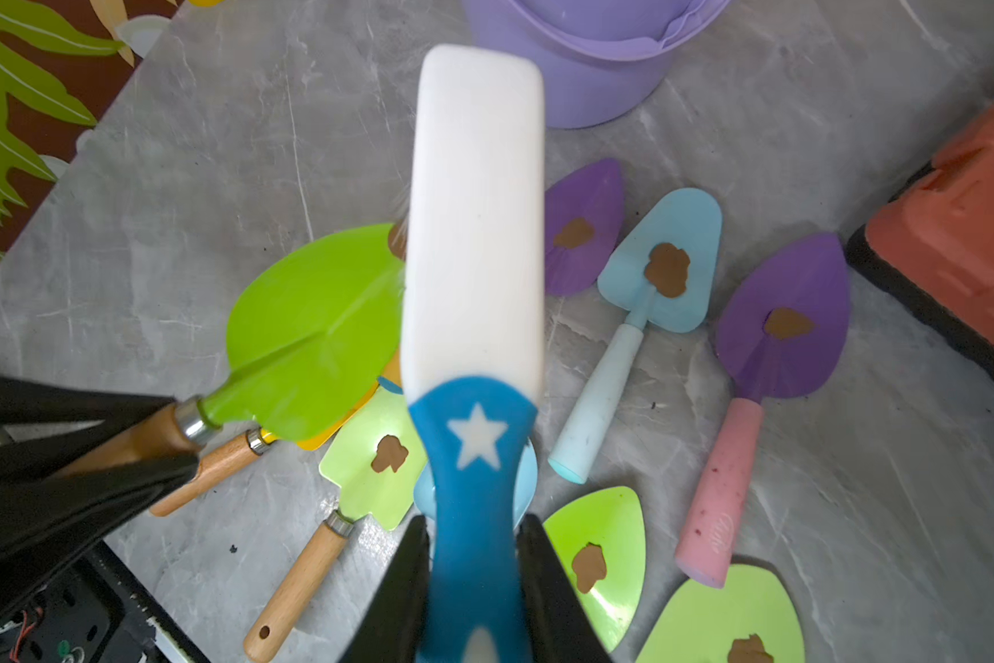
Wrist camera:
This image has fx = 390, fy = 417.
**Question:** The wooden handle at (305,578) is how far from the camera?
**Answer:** 256 mm

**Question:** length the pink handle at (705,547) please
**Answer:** 102 mm

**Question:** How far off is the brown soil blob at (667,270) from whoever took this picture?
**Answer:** 272 mm

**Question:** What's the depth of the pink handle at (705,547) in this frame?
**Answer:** 208 mm

